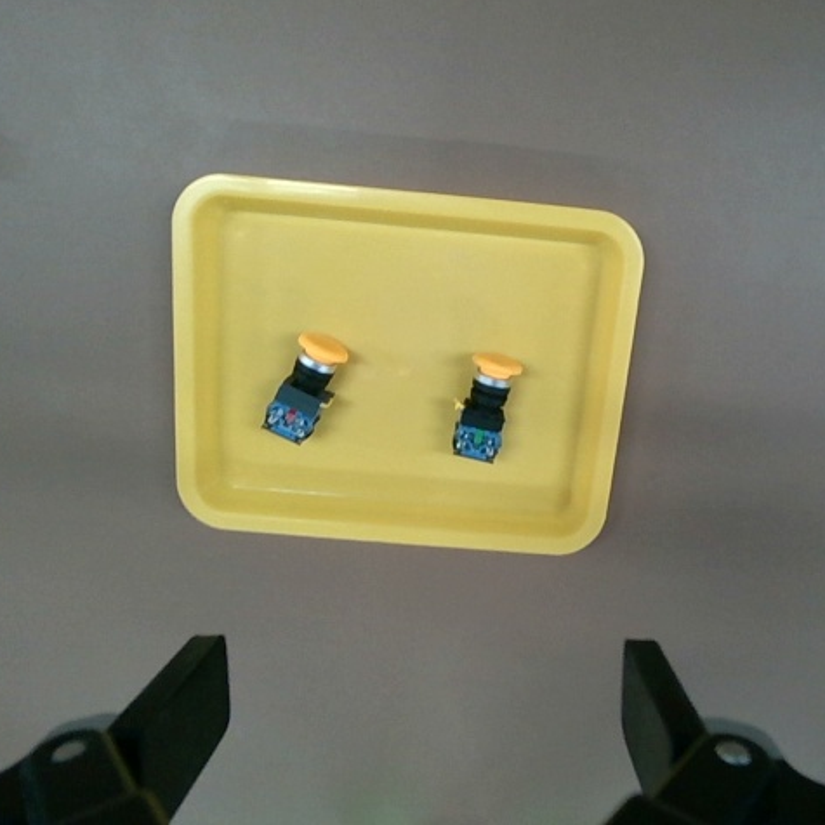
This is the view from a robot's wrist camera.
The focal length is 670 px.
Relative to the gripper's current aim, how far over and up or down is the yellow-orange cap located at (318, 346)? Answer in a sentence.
To face the yellow-orange cap located at (318, 346) head-on, the hand should translate 104 mm left and 68 mm up.

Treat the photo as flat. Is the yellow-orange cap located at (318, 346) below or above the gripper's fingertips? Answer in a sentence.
In the photo, the yellow-orange cap located at (318, 346) is above the gripper's fingertips.

